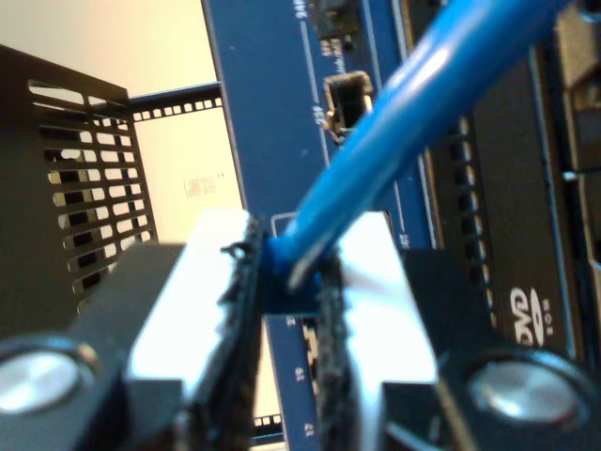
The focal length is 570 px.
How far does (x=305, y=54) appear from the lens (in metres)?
0.142

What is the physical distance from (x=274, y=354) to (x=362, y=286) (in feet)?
0.237

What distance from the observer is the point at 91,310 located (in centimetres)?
7.6

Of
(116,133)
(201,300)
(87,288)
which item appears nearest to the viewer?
(201,300)

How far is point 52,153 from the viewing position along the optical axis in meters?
0.390

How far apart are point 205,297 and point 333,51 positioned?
0.278 ft

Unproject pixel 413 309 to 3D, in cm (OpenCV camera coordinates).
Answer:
(1.4, 1.2, 7.7)

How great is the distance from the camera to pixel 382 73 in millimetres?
142

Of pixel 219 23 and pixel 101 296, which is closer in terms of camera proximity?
pixel 101 296

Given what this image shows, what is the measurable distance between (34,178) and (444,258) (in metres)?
0.329

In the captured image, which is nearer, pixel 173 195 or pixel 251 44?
pixel 251 44

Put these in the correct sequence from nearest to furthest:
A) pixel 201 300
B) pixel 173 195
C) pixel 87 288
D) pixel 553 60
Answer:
1. pixel 201 300
2. pixel 553 60
3. pixel 87 288
4. pixel 173 195

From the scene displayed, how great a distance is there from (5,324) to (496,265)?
0.262m

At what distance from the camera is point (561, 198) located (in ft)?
0.429

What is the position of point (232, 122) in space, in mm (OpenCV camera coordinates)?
(-19, -25, 143)

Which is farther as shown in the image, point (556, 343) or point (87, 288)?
point (87, 288)

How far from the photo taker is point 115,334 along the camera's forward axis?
0.071 metres

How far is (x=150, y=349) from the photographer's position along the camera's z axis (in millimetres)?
69

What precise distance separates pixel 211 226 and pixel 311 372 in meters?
0.064

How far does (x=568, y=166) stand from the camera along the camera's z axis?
0.130 meters

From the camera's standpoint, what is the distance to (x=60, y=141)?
0.407 meters

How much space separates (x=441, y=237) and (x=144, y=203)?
18.69 inches

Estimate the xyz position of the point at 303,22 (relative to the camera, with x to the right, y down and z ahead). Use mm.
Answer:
(-1, -50, 142)
